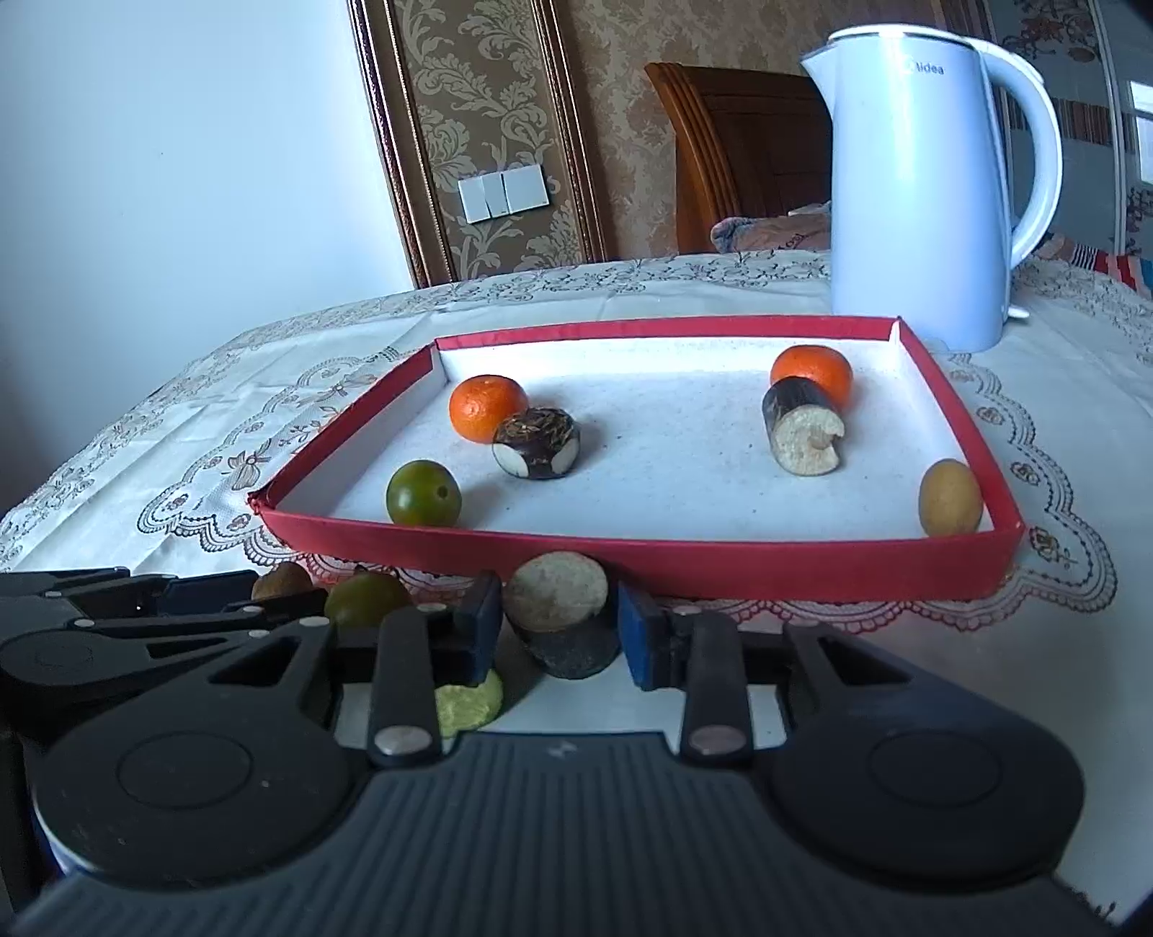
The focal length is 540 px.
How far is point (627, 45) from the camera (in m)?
0.970
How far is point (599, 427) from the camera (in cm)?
29.0
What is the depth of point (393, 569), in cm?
22.0
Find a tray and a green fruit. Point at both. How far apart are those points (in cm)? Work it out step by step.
Tray: at (678, 496), depth ~ 22.7 cm
Green fruit: at (422, 496), depth ~ 22.2 cm
Difference in the image plane ~ 10.9 cm
Depth difference = 22.7 - 22.2 = 0.5 cm
Straight-line distance = sqrt(difference in the image plane**2 + depth difference**2) = sqrt(10.9**2 + 0.5**2) = 10.9 cm
